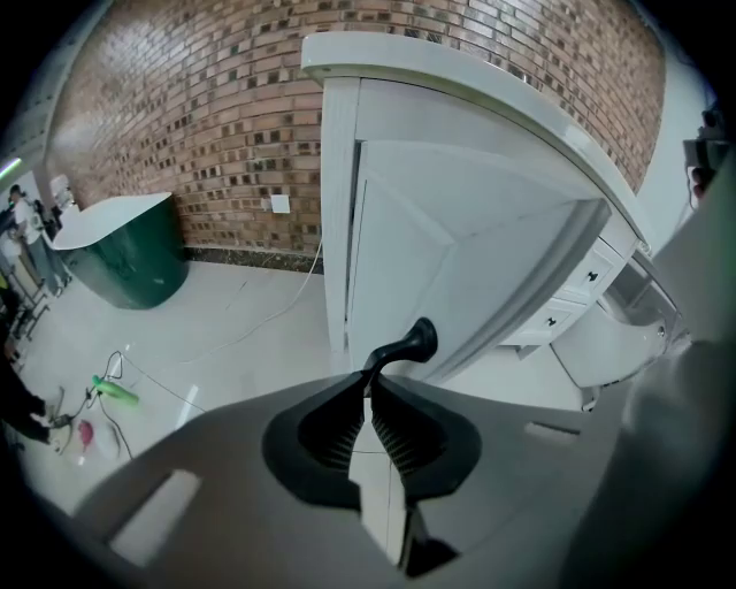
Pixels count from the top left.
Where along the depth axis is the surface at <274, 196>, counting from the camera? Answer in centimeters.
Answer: 68.3
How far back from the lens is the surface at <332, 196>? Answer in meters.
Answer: 0.268
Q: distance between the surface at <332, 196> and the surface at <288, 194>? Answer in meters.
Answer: 0.588
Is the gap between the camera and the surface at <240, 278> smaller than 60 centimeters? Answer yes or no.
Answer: no
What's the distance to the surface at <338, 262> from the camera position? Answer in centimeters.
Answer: 36.7
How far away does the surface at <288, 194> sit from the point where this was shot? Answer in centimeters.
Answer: 68.3
